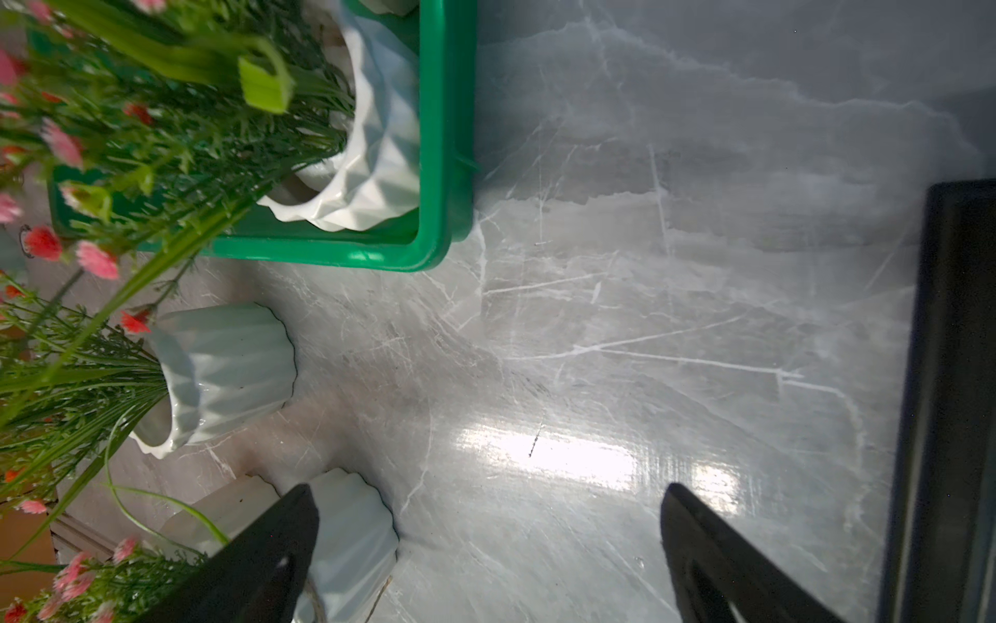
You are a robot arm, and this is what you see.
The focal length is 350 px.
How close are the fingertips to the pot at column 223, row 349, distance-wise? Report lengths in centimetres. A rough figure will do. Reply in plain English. The distance from the fingertips to the pot at column 223, row 349 is 24 centimetres.
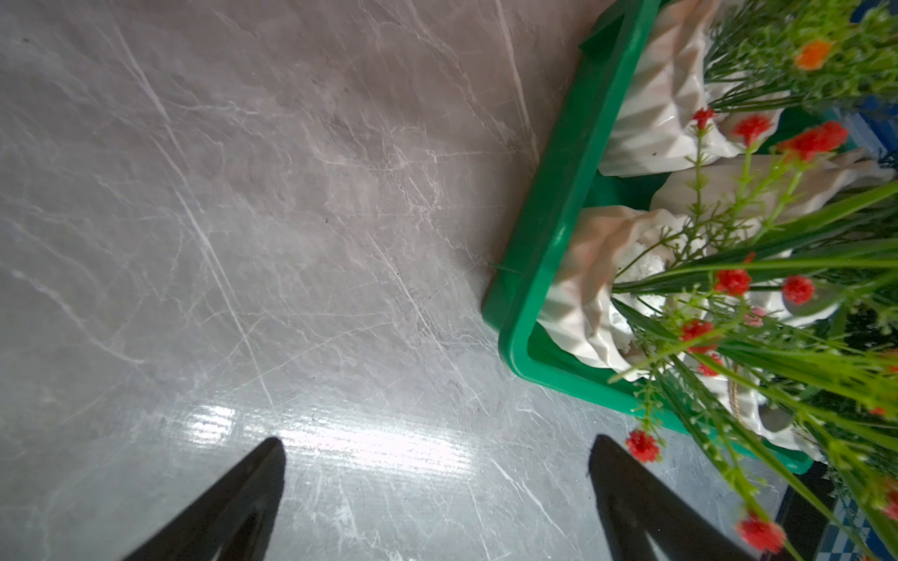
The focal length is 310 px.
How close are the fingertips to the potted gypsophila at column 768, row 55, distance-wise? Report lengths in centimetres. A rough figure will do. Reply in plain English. The distance from the fingertips to the potted gypsophila at column 768, row 55 is 19 centimetres.
